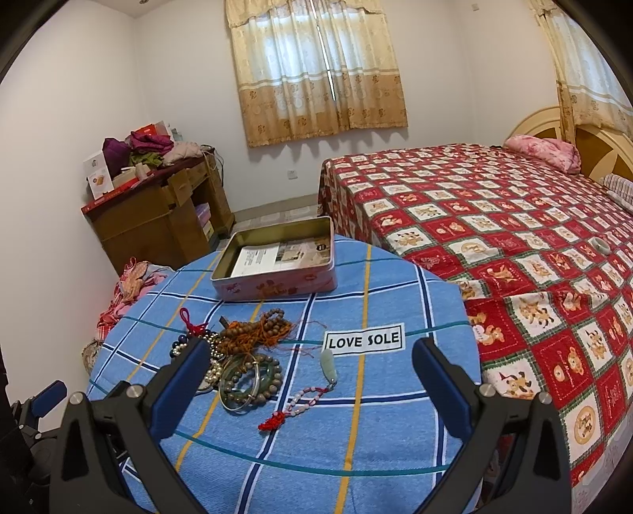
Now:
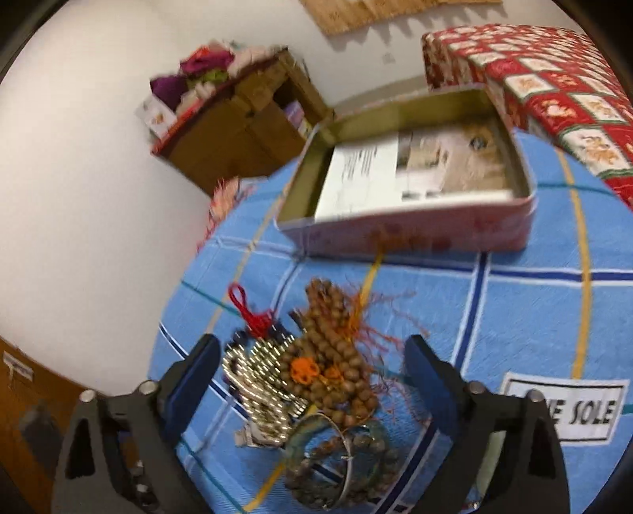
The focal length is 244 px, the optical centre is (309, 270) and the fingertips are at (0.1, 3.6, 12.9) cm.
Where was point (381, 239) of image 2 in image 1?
[264, 288]
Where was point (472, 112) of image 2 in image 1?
[321, 231]
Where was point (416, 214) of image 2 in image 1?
[280, 274]
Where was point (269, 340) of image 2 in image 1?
[205, 337]
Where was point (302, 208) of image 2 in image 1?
[223, 275]
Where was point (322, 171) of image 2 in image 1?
[233, 259]
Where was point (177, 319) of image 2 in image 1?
[123, 340]
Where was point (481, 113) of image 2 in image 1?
[326, 232]
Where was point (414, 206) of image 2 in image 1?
[279, 271]
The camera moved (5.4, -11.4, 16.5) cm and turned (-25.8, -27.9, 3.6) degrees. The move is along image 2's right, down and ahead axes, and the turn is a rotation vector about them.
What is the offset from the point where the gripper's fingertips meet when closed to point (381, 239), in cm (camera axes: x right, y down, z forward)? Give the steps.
Same point in image 1: (264, 288)
Lens distortion: small
With the camera's turn undone = (264, 288) rotated by (25.8, 27.9, -3.6) degrees = (387, 169)
Disparity in y = 169 - 239 = -70 px
Pixels from centre = 169 - 270 = -101 px
Depth = (focal length × move down - pixels from centre × move ahead) / disparity = (244 × (-11.4) - (-101) × 16.5) / (-70) = (-2781.6 - (-1666.5)) / (-70) = -1115.1 / (-70) = 15.9 cm
Right of the camera ≈ 4.9 cm
Down from the camera ≈ -2.1 cm
From the fingertips = (right, down, depth) - fingertips = (4.9, -2.1, 15.9) - (0.1, 3.6, 12.9) = (4.8, -5.7, 3.0) cm
Between the fingers? no
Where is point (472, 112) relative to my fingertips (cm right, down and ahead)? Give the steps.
Same point in image 1: (321, 231)
Lens distortion: too large to triangulate
Depth ≈ 15.8 cm
Right of the camera ≈ 16.0 cm
Down from the camera ≈ -15.5 cm
From the fingertips = (right, down, depth) - fingertips = (16.0, -15.5, 15.8) - (0.1, 3.6, 12.9) = (15.9, -19.1, 2.9) cm
Between the fingers? no
